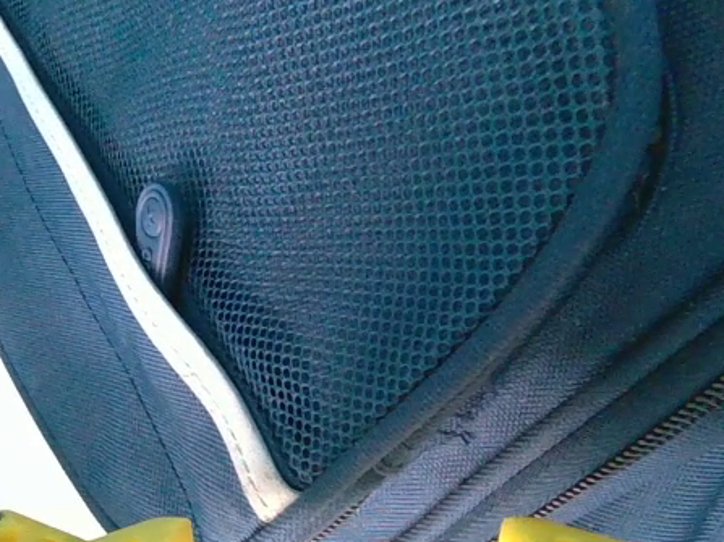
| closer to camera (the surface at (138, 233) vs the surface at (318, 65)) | the surface at (318, 65) |
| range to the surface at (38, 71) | 17 centimeters |
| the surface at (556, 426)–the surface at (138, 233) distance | 10 centimeters |
